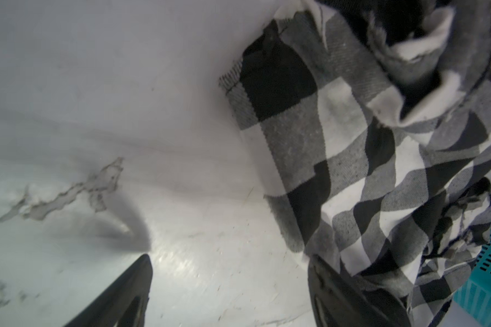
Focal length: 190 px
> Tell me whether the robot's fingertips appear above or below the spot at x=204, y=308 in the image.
above
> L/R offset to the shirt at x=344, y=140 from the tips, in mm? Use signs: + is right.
71
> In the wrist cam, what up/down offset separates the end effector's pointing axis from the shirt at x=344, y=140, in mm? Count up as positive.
46
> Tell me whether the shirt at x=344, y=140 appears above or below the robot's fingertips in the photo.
above
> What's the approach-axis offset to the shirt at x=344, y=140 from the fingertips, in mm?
46
